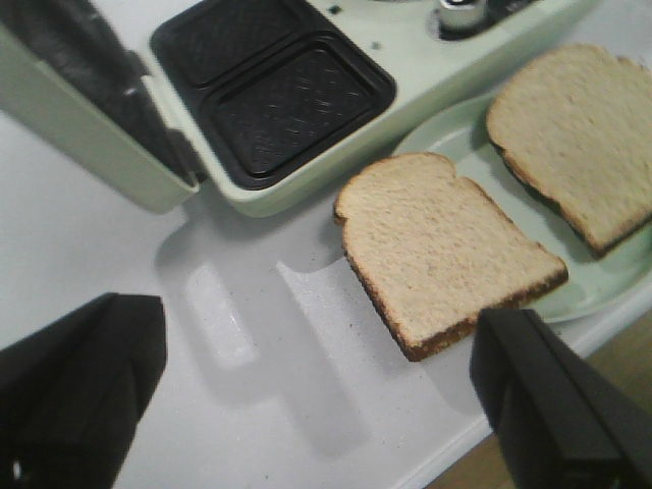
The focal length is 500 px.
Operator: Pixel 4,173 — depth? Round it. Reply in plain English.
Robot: From the lens, pixel 4,173 is about 21 inches away.
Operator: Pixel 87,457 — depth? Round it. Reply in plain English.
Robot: From the lens, pixel 87,457 is about 3 inches away.
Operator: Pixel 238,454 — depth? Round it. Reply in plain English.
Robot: From the lens, pixel 238,454 is about 12 inches away.
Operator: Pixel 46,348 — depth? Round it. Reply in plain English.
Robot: From the lens, pixel 46,348 is about 3 inches away.
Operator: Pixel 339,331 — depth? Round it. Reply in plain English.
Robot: From the lens, pixel 339,331 is about 13 inches away.
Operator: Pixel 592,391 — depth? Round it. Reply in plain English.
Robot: From the lens, pixel 592,391 is about 3 inches away.
